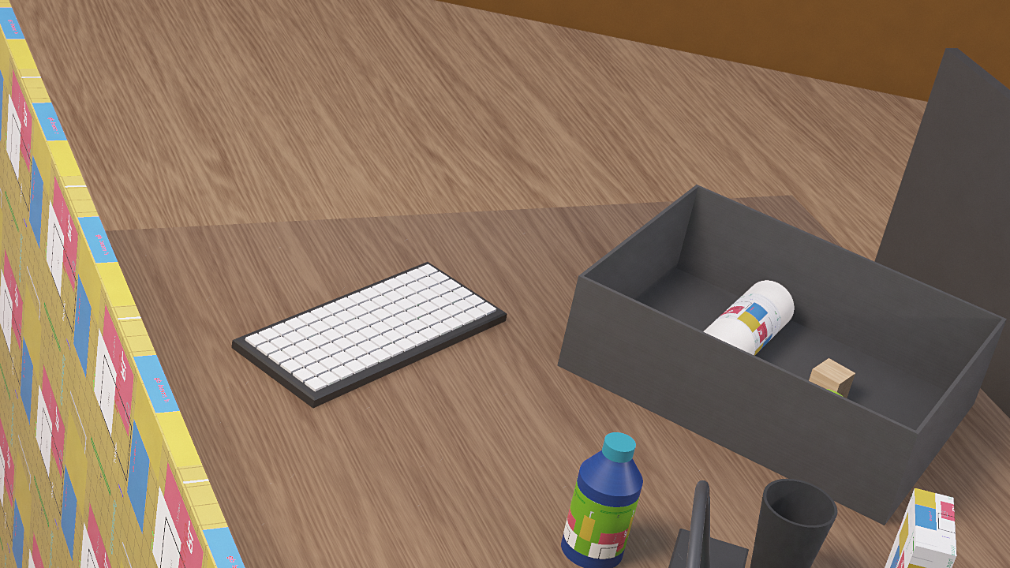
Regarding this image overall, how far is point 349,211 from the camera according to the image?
12.534 ft

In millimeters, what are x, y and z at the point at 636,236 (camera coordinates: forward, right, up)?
(2113, 150, 54)

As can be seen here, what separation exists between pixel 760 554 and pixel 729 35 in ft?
10.354

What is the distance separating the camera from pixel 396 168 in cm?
401.1

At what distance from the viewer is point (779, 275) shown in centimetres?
222.7

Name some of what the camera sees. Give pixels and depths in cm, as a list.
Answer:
- keyboard (368, 333): 202.9 cm

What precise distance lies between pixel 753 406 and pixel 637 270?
27.9 cm

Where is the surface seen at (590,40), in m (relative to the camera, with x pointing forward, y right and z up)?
(4.776, 0.221, 0.628)

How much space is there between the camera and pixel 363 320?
2.049 meters

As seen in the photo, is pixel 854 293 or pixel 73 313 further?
pixel 854 293

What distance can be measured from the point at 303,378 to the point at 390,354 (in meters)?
0.113

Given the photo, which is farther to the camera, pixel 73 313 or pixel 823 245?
pixel 823 245

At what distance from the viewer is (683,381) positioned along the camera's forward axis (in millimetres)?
1992

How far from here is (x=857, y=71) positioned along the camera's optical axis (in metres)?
4.807

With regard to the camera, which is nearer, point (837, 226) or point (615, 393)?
point (615, 393)

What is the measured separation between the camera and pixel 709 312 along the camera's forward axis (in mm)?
2225

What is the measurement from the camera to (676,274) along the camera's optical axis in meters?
2.285

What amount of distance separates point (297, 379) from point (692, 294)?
1.808ft
